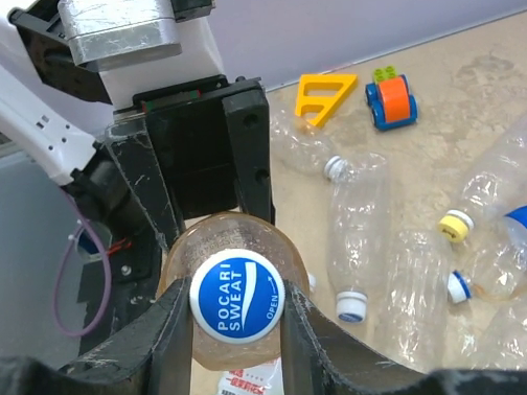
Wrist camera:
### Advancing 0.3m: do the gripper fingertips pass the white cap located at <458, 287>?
Yes.

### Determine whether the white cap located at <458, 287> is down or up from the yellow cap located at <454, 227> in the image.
Down.

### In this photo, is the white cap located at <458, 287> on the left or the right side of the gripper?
Right.

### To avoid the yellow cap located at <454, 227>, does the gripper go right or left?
Left.

